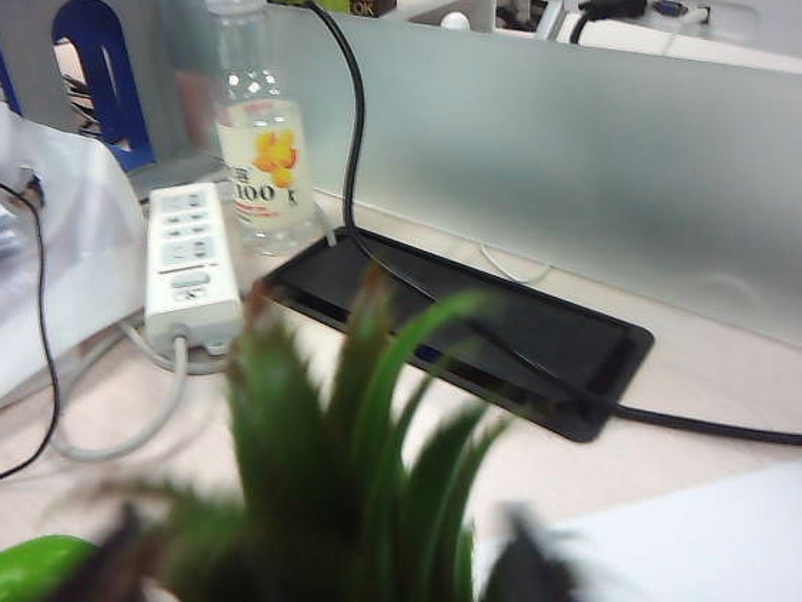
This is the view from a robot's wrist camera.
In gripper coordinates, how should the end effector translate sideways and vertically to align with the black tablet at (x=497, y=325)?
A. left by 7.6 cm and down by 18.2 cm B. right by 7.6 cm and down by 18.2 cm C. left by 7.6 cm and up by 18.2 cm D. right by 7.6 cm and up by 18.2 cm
B. right by 7.6 cm and down by 18.2 cm

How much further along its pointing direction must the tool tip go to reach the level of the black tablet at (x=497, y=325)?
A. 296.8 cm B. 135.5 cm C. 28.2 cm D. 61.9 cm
C. 28.2 cm

